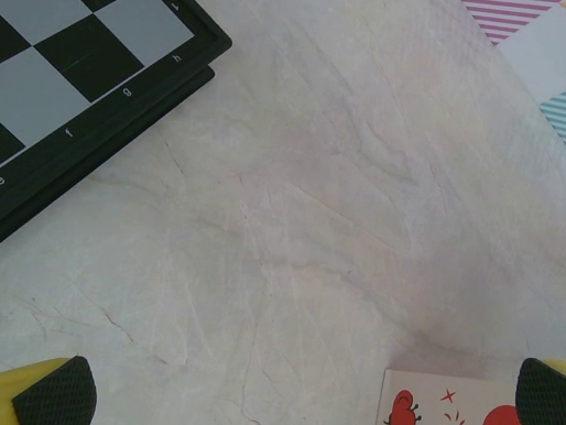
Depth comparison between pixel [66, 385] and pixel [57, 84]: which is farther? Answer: Pixel [57, 84]
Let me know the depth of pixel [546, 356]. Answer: Approx. 40.0 cm
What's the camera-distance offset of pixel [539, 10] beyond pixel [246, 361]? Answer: Approx. 16.5 cm
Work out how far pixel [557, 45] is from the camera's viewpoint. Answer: Approx. 45.0 cm
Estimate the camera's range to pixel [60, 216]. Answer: Approx. 25.2 cm
